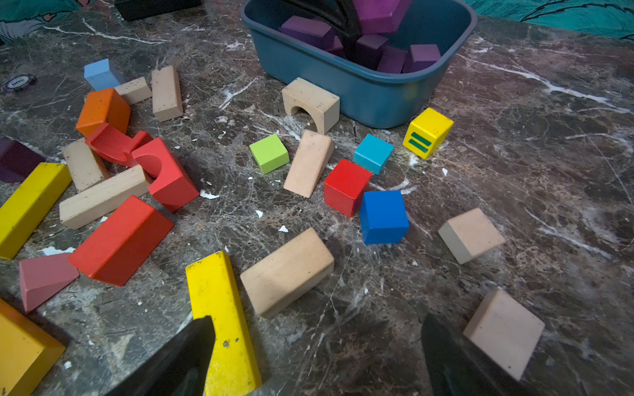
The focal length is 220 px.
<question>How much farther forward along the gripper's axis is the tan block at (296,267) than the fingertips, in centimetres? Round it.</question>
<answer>Something like 5 cm.</answer>
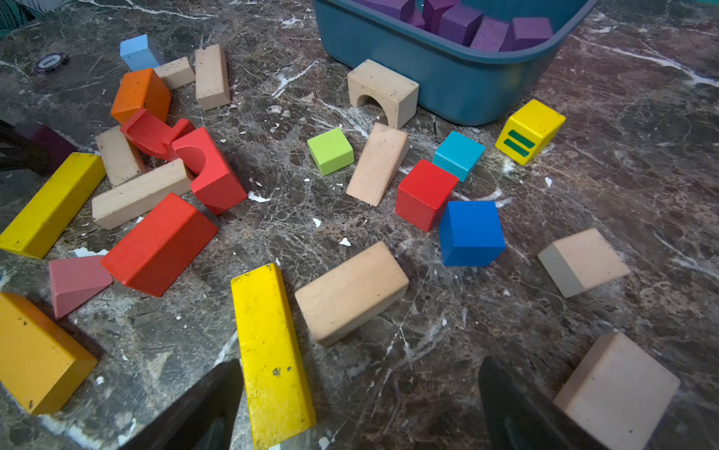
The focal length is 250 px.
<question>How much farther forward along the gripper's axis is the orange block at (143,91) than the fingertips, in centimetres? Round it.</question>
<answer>Something like 21 cm.</answer>
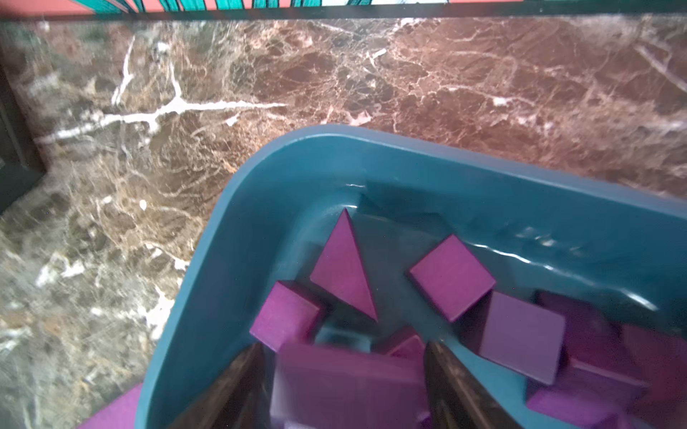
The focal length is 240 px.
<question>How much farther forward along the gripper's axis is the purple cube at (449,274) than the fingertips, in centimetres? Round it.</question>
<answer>Something like 3 cm.</answer>
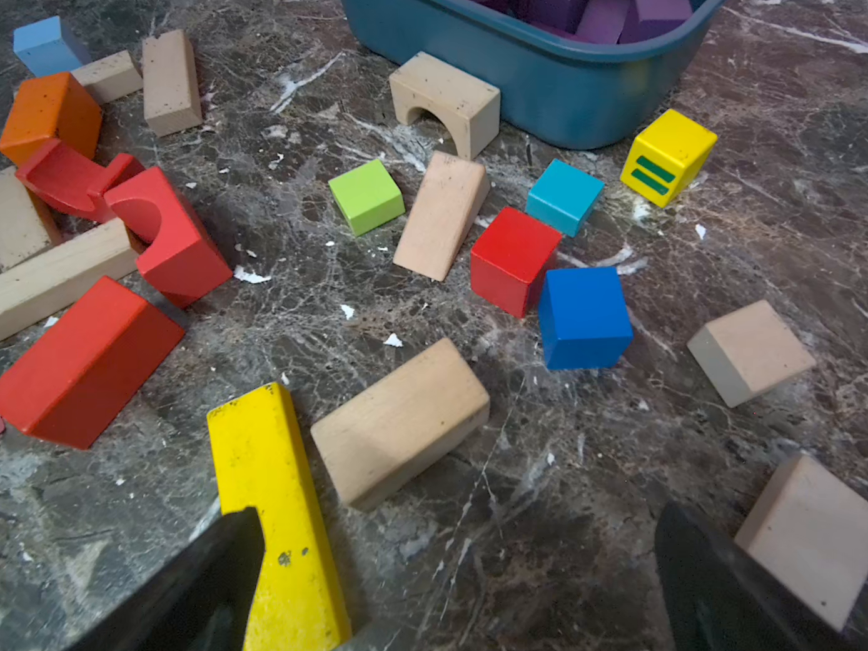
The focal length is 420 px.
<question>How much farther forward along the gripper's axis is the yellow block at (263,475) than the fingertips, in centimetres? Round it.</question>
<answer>Something like 5 cm.</answer>
